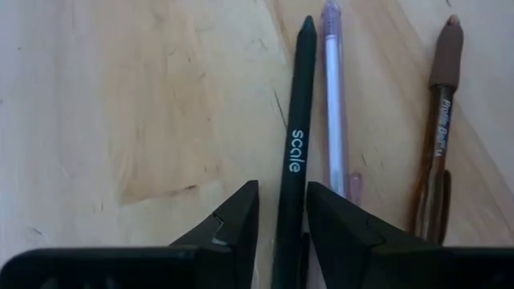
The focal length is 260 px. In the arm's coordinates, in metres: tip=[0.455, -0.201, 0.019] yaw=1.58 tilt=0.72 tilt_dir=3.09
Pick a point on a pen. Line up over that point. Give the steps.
Pen: pixel (434, 180)
Spot straight below the gripper: (283, 192)
Offset right in the picture ≈ 0.065 m
Offset up in the picture ≈ 0.005 m
Picture right, in the arm's axes = (cos(yaw), sin(yaw)) = (cos(1.58), sin(1.58)) = (-0.009, 1.000)
Picture up, in the arm's axes = (-sin(yaw), cos(yaw)) = (-1.000, -0.009)
Move = offset right * picture right + offset up * picture up = 0.065 * (-0.009, 1.000) + 0.005 * (-1.000, -0.009) = (-0.006, 0.065) m
Target = tip + move = (0.455, -0.201) + (-0.006, 0.065) = (0.449, -0.136) m
Length of the move = sqrt((-0.006)^2 + 0.065^2) = 0.065 m
Already lined up (within 0.02 m)? 0.065 >= 0.02, so no
